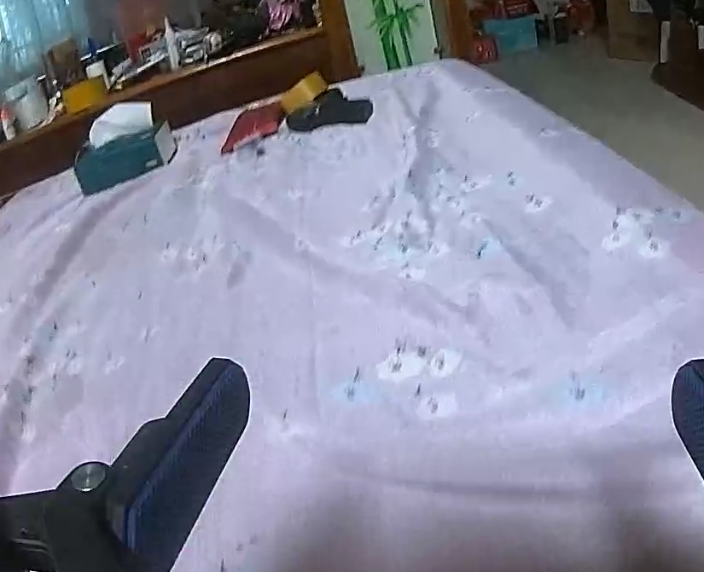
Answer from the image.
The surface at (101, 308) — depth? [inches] 16.3 in
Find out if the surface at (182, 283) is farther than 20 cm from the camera yes
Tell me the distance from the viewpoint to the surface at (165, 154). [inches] 27.8 in
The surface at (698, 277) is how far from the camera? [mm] 235 mm
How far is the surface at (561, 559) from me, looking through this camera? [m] 0.154 m
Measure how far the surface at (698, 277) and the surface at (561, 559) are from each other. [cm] 17.1 cm
